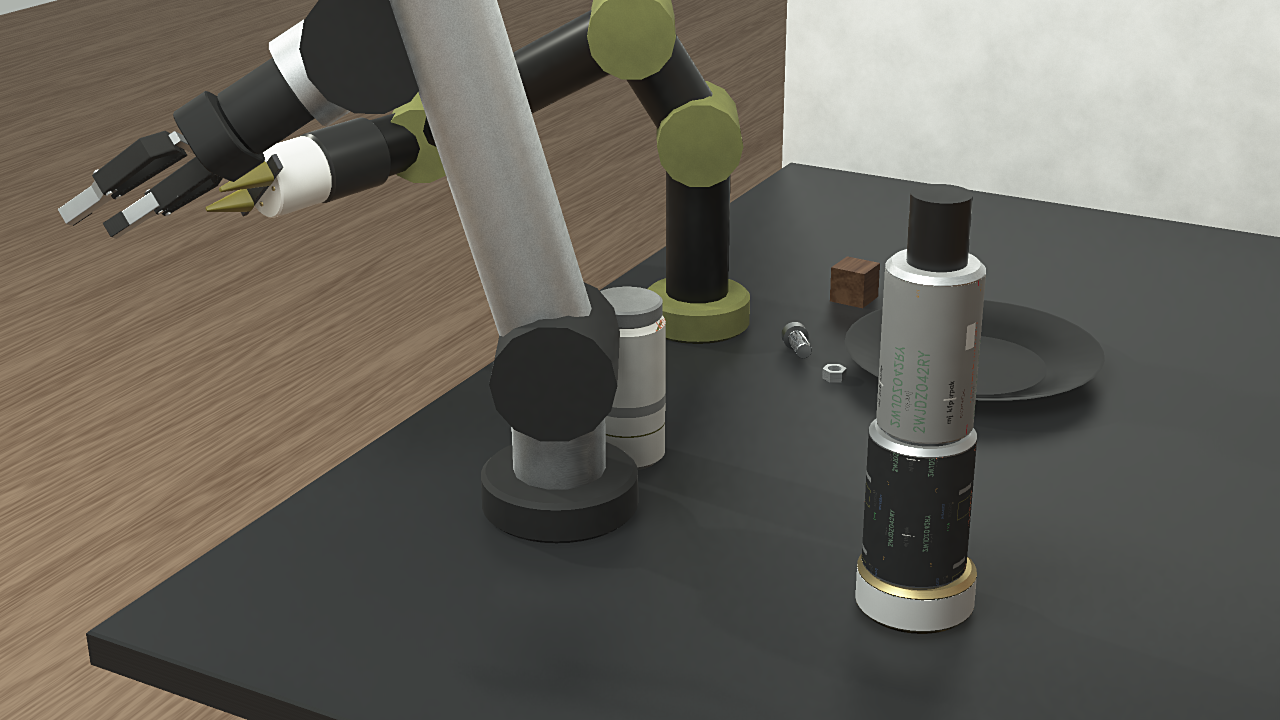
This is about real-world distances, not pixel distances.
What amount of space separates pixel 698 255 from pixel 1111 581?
555 millimetres

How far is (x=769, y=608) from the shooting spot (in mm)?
1271

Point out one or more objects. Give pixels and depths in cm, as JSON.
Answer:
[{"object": "can", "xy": [929, 352], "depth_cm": 115.3}]

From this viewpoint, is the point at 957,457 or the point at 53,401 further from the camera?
the point at 53,401

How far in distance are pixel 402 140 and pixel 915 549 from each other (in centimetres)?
82.3

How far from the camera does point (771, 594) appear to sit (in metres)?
1.288

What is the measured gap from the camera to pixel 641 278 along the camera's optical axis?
1872 mm

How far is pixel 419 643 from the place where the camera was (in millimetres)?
1230

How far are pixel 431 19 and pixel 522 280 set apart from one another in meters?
0.201

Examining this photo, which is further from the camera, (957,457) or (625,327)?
(625,327)

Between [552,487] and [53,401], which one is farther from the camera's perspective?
[53,401]

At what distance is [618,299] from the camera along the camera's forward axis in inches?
56.37

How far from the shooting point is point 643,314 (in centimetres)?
141.0

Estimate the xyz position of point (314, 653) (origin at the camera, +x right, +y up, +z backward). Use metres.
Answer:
(-0.225, -0.203, -1.219)

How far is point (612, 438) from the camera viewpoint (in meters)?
1.451

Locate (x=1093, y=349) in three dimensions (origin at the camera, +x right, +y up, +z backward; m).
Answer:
(0.424, 0.010, -1.647)

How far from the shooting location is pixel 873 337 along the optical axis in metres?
1.689

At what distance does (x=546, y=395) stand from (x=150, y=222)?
3106 millimetres
